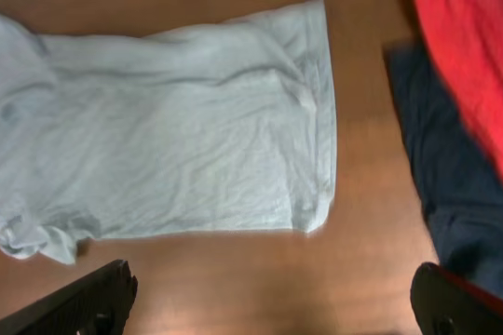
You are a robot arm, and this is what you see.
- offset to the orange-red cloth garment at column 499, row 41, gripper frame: Right: 26.3 cm; up: 6.0 cm; forward: 30.9 cm.
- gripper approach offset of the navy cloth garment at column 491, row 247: 22.2 cm.
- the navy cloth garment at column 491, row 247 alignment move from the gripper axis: Right: 26.6 cm; down: 17.0 cm.
